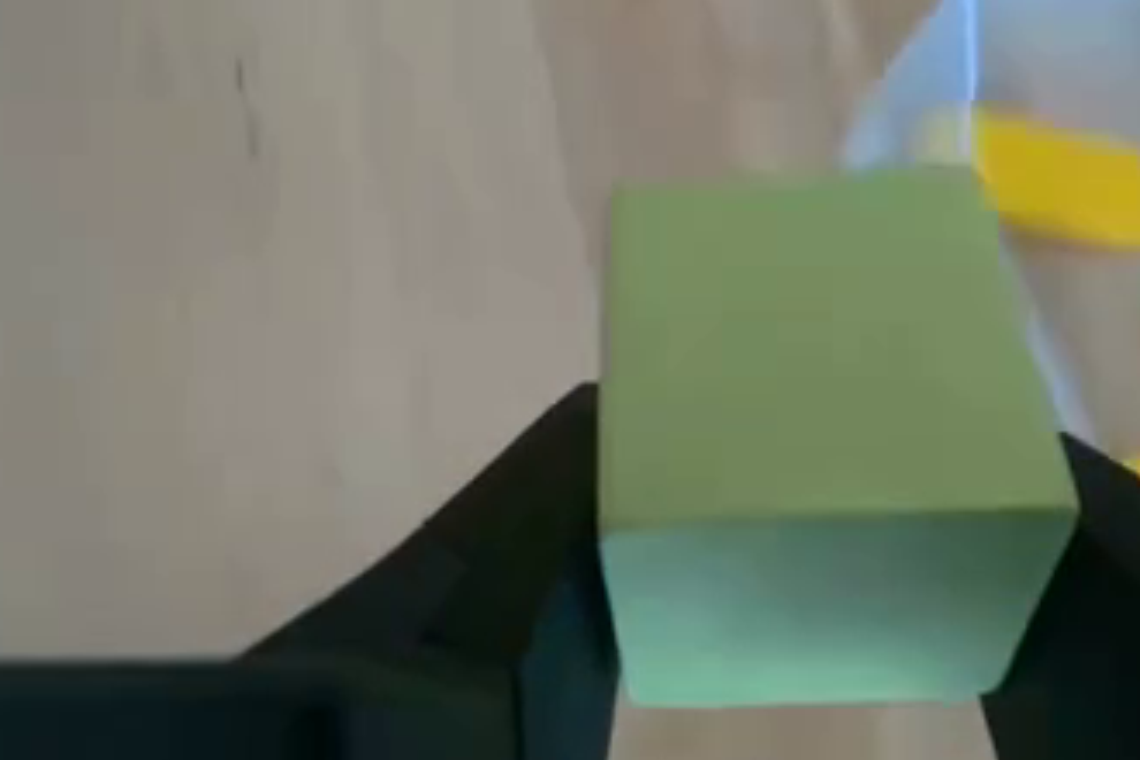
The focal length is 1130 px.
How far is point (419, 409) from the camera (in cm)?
25.5
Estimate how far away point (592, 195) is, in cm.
28.1
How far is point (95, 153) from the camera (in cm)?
24.7
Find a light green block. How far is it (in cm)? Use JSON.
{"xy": [830, 475], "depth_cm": 7.3}
